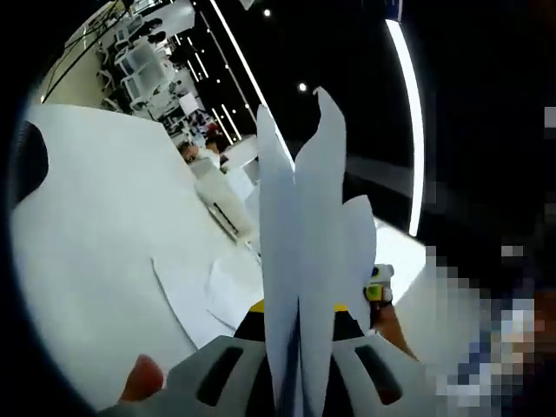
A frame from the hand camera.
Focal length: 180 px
The distance between the camera and the spot at (x=238, y=183) comes out to 3.7 ft.
The distance between the camera and the spot at (x=412, y=254) comes out to 8.4 ft.
The distance between the camera and the spot at (x=419, y=177) comes out to 5.9 ft.
The distance between the camera and the spot at (x=440, y=201) comes out to 6.7 ft.
The distance between the camera and the spot at (x=411, y=231) comes out to 8.0 ft.
The distance between the camera and the spot at (x=400, y=215) comes out to 9.9 ft.
